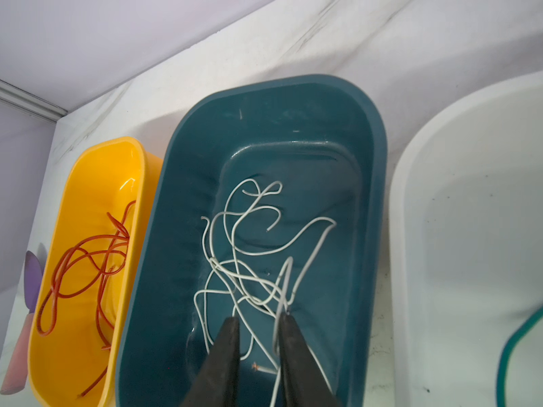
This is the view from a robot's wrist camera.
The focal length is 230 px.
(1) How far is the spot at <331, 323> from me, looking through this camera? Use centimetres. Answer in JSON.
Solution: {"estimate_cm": 16.6}
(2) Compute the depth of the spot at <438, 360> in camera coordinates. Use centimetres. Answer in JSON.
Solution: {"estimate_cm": 13.9}
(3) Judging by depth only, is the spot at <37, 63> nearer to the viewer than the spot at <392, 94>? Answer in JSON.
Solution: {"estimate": false}
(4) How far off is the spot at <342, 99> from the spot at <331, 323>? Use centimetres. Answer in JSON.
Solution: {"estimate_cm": 13.9}
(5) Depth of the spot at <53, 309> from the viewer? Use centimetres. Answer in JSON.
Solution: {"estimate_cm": 24.7}
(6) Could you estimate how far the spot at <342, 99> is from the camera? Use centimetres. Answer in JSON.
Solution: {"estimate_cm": 13.2}
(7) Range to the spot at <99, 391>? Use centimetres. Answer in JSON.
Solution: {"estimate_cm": 21.2}
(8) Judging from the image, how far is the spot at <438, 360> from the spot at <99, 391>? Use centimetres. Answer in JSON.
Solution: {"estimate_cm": 28.2}
